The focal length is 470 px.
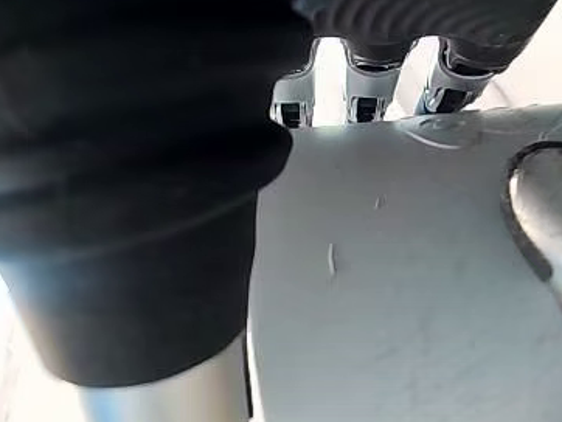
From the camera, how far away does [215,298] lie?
6.3 centimetres

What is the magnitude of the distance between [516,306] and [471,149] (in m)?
0.031

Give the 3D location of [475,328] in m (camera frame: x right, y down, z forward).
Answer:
(0.035, 0.021, 0.085)

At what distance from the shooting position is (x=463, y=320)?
85 millimetres

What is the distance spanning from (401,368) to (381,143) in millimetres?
44

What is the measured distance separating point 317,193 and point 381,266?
0.019 meters

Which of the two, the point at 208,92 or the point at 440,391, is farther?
the point at 440,391

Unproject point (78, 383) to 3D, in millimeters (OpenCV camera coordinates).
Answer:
(-28, 24, 64)

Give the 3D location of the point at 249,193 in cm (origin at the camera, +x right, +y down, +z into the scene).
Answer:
(-0.4, -0.2, 6.0)

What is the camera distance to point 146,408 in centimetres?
6.5

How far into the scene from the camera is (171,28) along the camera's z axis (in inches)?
1.86

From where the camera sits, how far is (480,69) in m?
0.122

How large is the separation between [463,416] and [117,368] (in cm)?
6.3

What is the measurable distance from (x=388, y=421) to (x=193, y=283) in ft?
0.166

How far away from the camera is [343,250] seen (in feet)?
0.289

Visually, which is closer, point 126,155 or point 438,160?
point 126,155

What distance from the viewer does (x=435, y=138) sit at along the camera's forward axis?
0.096 meters

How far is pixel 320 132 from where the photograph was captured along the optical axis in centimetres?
9.8

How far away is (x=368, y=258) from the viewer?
8.7cm

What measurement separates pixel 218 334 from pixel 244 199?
2.0 cm

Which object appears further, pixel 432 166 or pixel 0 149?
pixel 432 166
